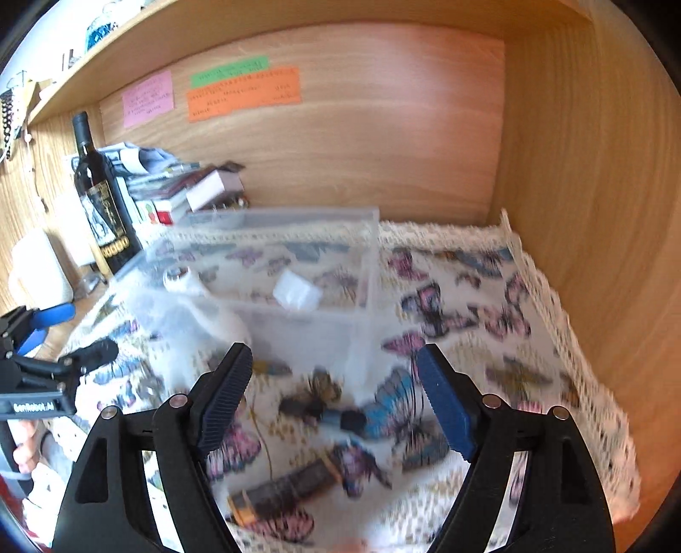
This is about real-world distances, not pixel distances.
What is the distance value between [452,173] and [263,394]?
39.9cm

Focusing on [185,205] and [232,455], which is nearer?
[232,455]

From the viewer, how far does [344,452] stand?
0.502 feet

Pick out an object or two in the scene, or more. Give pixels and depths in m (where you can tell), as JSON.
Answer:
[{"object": "white plug adapter", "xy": [295, 292], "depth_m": 0.229}, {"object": "clear plastic bin", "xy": [365, 238]}, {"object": "dark wine bottle", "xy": [99, 199]}]

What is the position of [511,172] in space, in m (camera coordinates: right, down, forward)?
(0.258, -0.160, 0.294)

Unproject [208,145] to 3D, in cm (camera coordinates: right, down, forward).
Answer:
(-22.2, -24.1, 38.0)

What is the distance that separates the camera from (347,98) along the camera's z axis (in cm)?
31.9

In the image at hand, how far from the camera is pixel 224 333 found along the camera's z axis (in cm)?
22.1

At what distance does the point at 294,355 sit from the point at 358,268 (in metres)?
0.14

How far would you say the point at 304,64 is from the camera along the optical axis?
28.8 centimetres

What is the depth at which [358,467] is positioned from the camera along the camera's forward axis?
143mm

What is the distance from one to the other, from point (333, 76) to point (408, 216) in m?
0.26

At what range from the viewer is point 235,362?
0.09 metres

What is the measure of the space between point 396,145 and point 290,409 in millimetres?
374

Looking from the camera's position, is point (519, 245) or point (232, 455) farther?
point (519, 245)

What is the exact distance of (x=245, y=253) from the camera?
35.7cm

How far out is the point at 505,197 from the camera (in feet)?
1.06
